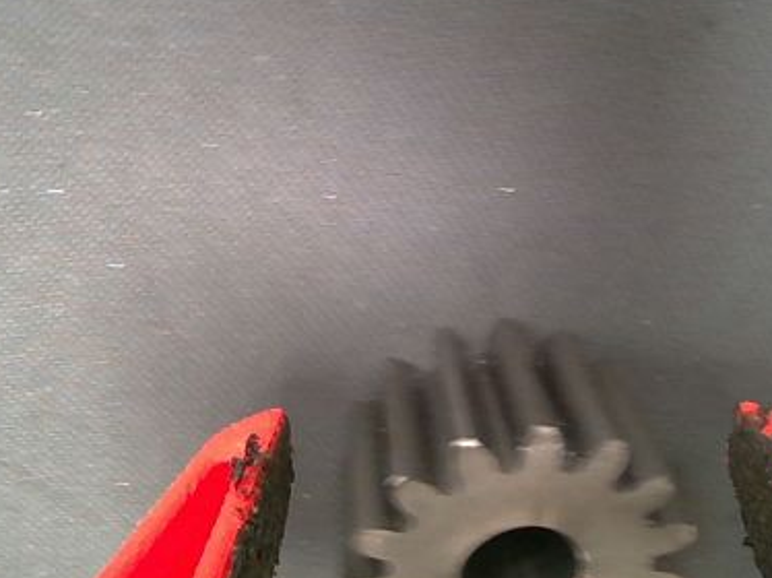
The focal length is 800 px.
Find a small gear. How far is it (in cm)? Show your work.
Position in the image: (510, 477)
Edges: (354, 508), (659, 508)
Span in the image = 659 - 354 = 305 px
Physical span ≈ 3.6 cm
Depth = focal length * physical span / span in the image = 800 * 3.6 / 305 = 9.4 cm
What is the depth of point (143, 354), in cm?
10.7
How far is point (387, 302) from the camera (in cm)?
10.9
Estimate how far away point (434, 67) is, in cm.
9.8
